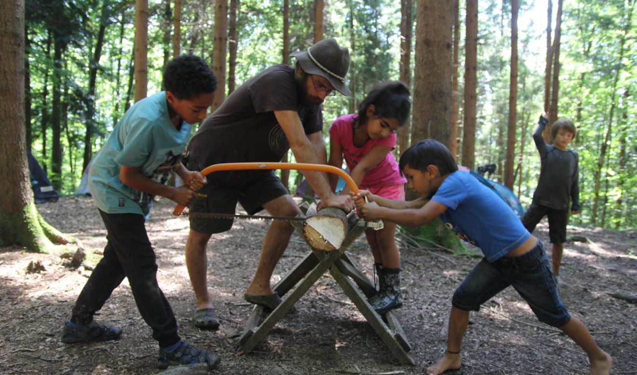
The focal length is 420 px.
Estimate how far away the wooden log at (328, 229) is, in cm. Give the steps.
Edge pixels: (303, 228), (349, 228)
Actual size ≈ 28.3 cm
Apparent size = 349 - 303 = 46 px
Distance = focal length · actual size / apparent size = 420 · 28.3 / 46 = 258.4 cm
